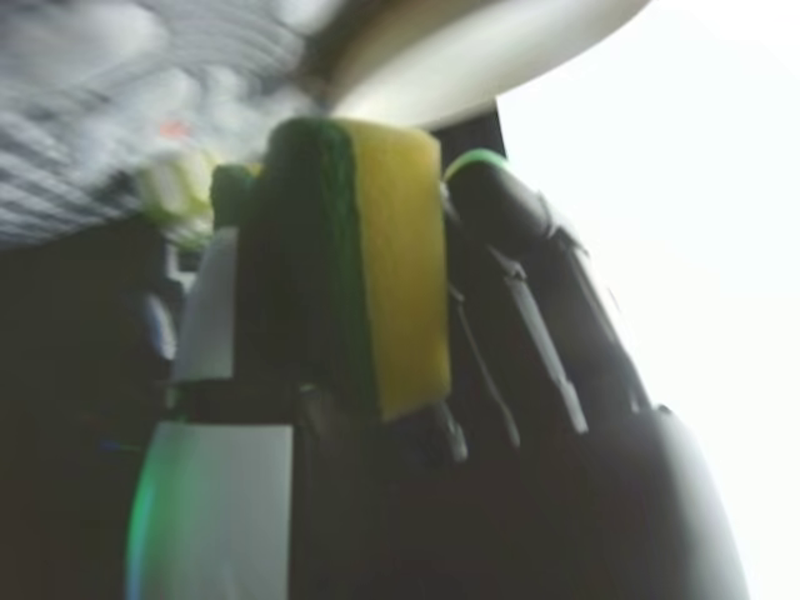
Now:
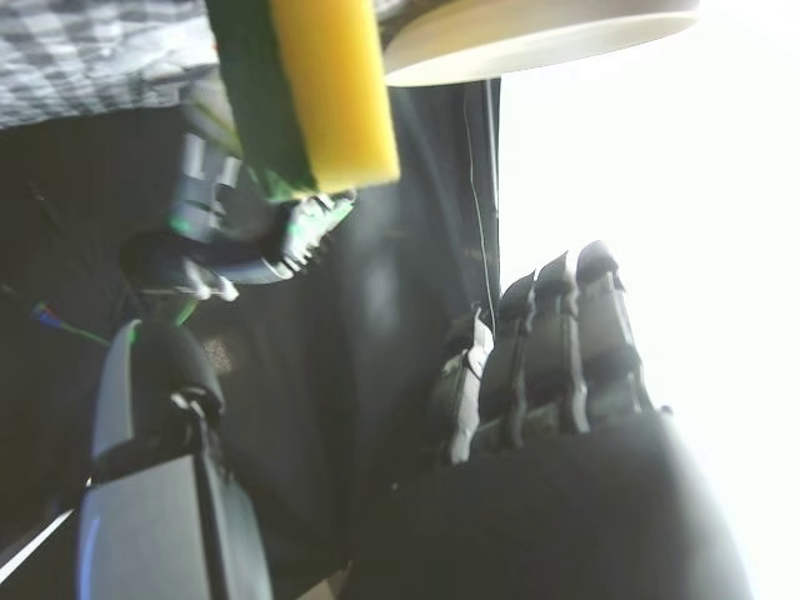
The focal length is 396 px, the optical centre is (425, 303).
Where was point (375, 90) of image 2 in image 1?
moved
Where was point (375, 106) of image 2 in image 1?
moved
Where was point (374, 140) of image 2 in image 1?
moved
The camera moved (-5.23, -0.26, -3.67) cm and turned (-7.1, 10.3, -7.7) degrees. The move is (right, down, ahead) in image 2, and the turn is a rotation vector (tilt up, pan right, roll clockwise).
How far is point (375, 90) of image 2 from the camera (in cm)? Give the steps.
Match in image 1: it moved, so can't triangulate
Depth by eye ≈ 7.6 cm
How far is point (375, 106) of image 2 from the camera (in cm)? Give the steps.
Match in image 1: it moved, so can't triangulate
Depth by eye ≈ 7.7 cm
